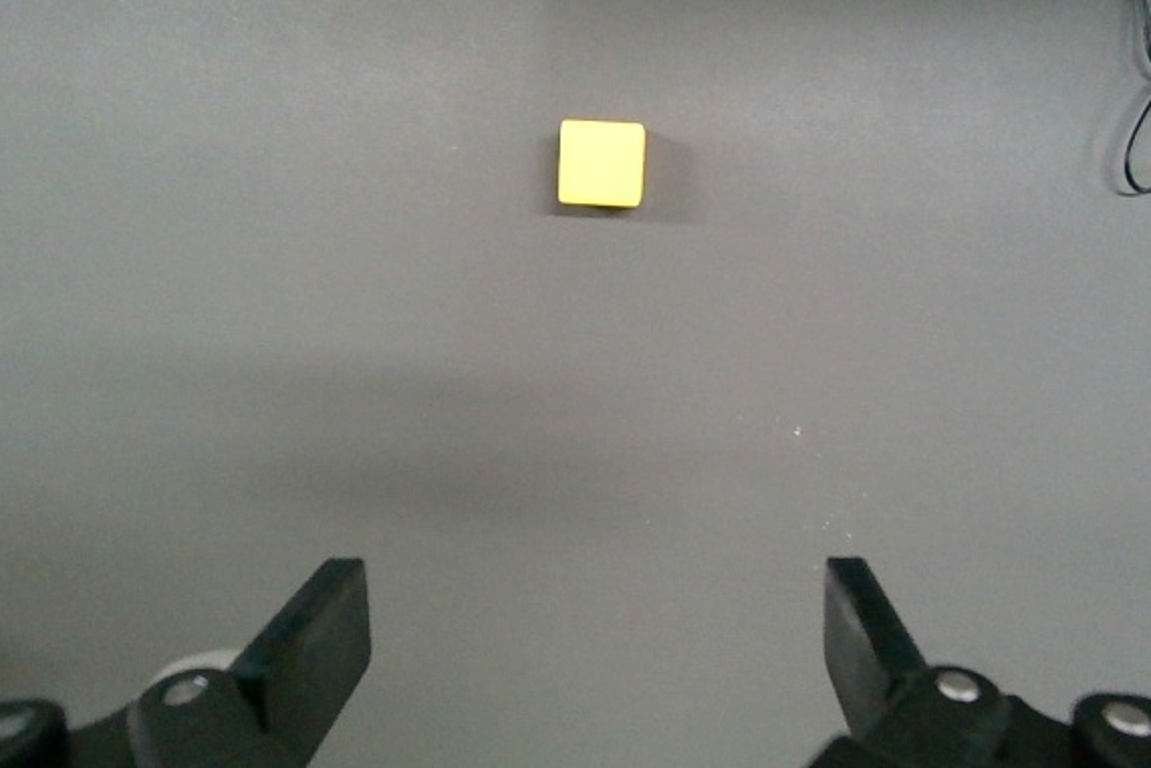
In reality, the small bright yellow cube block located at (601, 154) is 5.2 cm wide.
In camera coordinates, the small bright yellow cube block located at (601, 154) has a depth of 48.2 cm.
